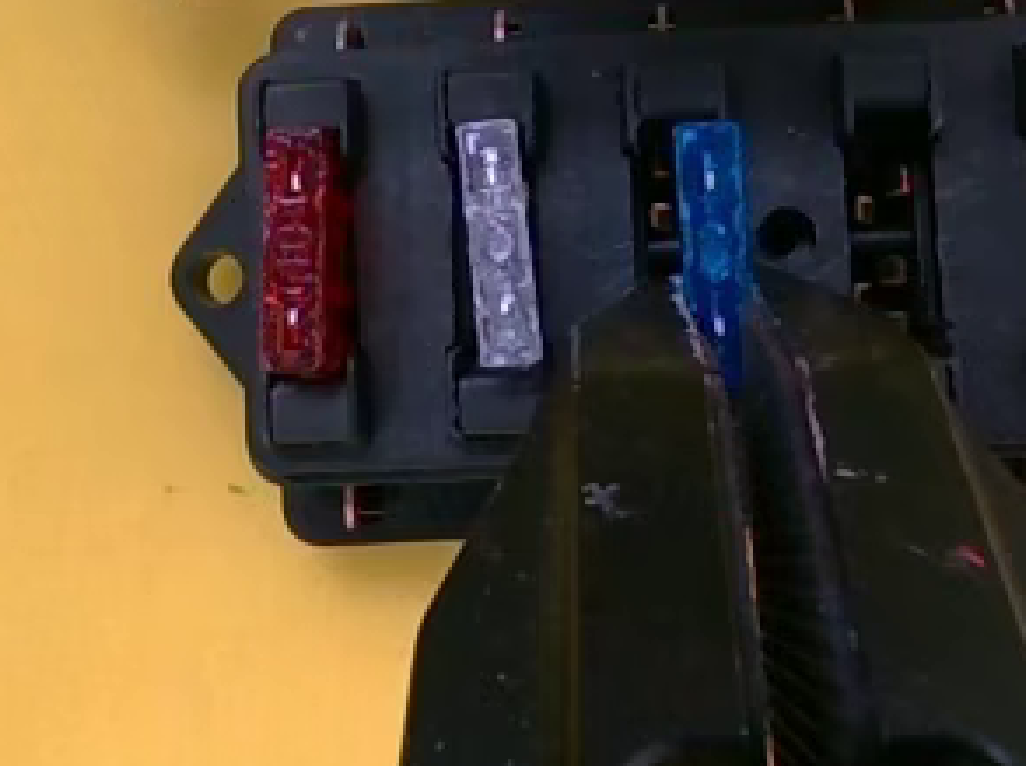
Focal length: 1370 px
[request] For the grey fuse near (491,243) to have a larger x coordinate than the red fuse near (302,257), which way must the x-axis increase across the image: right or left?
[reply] right
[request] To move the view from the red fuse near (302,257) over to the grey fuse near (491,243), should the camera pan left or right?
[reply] right
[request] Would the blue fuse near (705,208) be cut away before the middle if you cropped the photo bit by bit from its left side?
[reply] no
